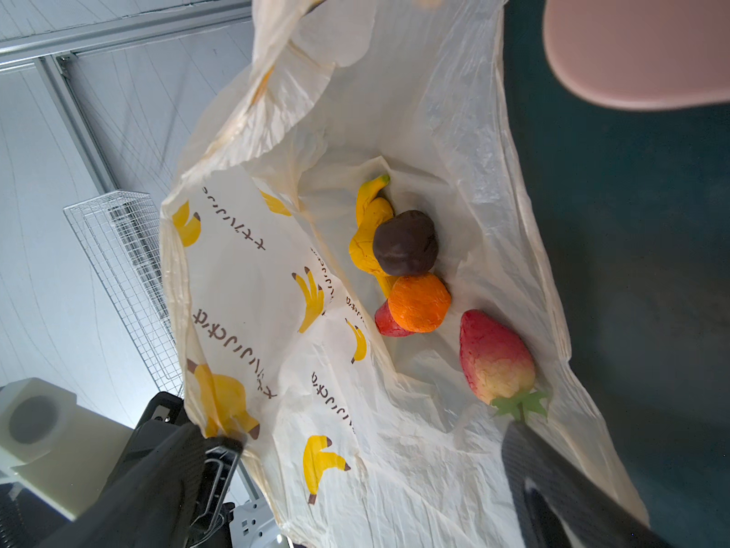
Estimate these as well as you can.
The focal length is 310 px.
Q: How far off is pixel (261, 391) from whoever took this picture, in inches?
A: 8.3 inches
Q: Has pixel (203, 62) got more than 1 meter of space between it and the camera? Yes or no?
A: no
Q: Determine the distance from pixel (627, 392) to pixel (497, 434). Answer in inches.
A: 4.3 inches
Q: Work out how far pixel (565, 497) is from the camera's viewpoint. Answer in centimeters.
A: 7.2 centimeters
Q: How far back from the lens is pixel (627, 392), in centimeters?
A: 17.8 centimeters
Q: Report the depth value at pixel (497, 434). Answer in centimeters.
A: 26.0 centimeters
